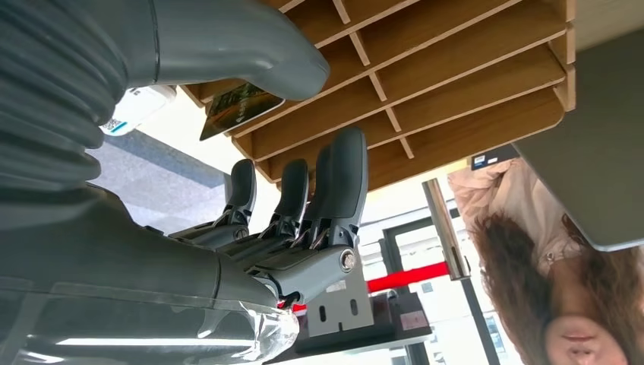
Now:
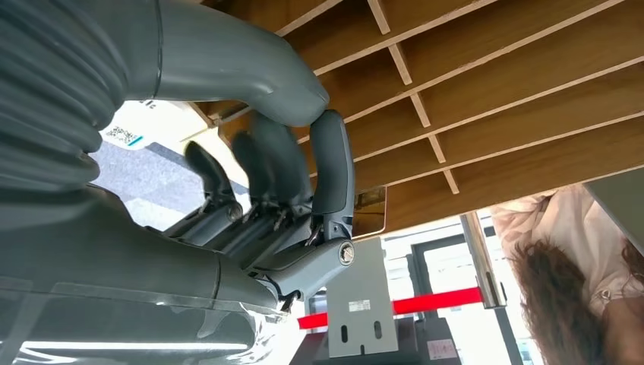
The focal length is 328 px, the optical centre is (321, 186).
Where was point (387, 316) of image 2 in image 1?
[362, 294]
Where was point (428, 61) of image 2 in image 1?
[381, 47]
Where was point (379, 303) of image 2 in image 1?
[354, 282]
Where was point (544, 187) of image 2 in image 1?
[480, 148]
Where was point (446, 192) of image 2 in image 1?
[403, 157]
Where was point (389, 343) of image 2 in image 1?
[365, 318]
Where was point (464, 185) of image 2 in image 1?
[418, 150]
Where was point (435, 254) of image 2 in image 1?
[406, 237]
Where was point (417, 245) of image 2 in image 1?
[388, 230]
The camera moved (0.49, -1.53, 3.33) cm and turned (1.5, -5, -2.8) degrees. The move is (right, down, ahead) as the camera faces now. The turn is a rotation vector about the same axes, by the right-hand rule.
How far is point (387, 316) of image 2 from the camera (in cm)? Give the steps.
In image 1: (362, 294)
Lens distortion: small
Without the rotation = (362, 294) rotated by (-1.5, 5, 2.8) degrees = (386, 308)
Parallax in y = 308 - 316 = -8 px, too small to triangulate
Estimated depth ≈ 98.5 cm
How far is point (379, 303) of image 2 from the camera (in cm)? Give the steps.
In image 1: (354, 282)
Lens distortion: small
Without the rotation = (354, 282) rotated by (-1.5, 5, 2.8) degrees = (379, 295)
Parallax in y = 295 - 303 = -8 px, too small to triangulate
Estimated depth ≈ 100.8 cm
